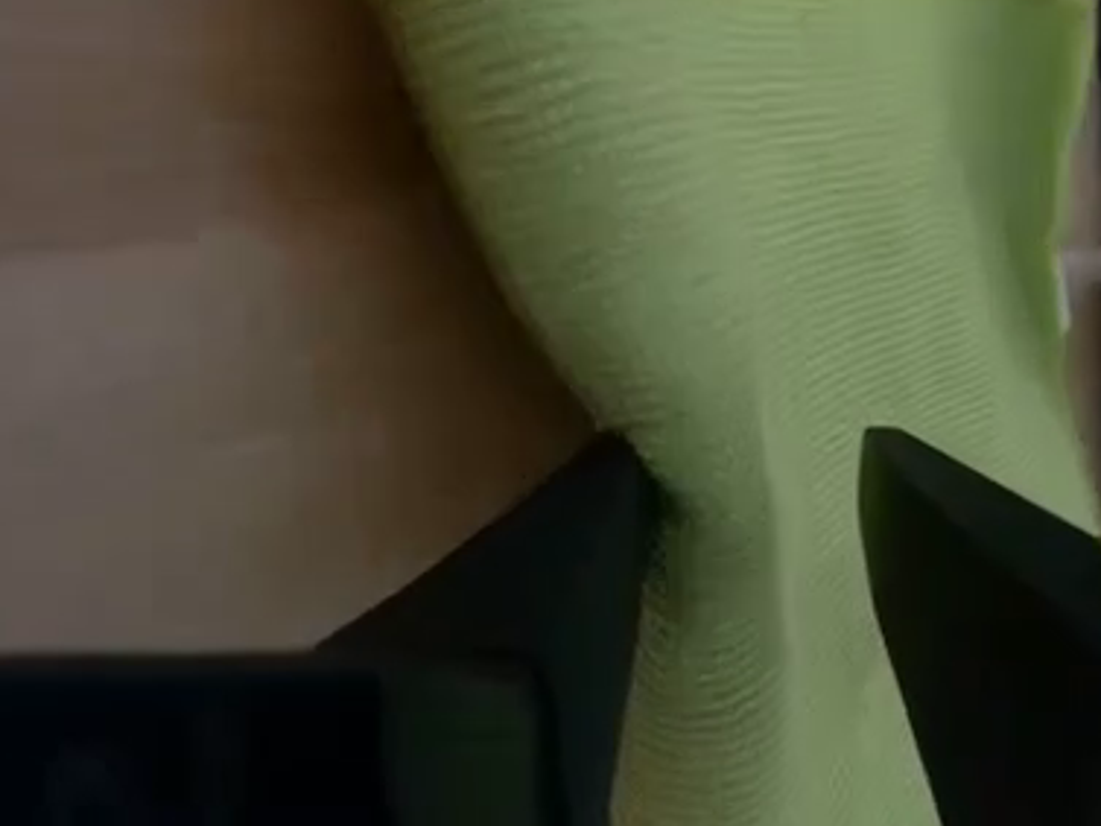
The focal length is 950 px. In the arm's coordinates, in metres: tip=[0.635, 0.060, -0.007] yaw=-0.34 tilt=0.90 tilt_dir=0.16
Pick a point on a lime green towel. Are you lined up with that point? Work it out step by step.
Lime green towel: pixel (754, 480)
Going straight down, the gripper lands at: (746, 476)
Gap right in the image: about 0.002 m
Gap up in the image: about 0.000 m
Image right, in the arm's axes = (cos(yaw), sin(yaw)) = (cos(-0.34), sin(-0.34)) = (0.943, -0.333)
Image up, in the arm's axes = (-sin(yaw), cos(yaw)) = (0.333, 0.943)
Move = gap right * image right + gap up * image up = 0.002 * (0.943, -0.333) + 0.000 * (0.333, 0.943) = (0.002, -0.001) m
New position = tip + move = (0.635, 0.060) + (0.002, -0.001) = (0.637, 0.059) m
Distance to move = sqrt(0.002^2 + (-0.001)^2) = 0.002 m
Lined up (within 0.02 m)? 0.002 < 0.02, so yes
